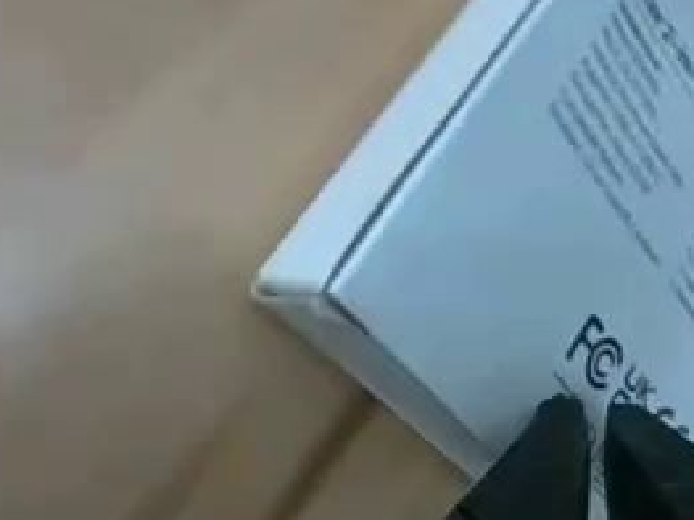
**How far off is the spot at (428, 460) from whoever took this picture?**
approximately 10 centimetres

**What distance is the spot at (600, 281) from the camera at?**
approximately 10 centimetres

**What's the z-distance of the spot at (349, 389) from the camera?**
approximately 9 centimetres

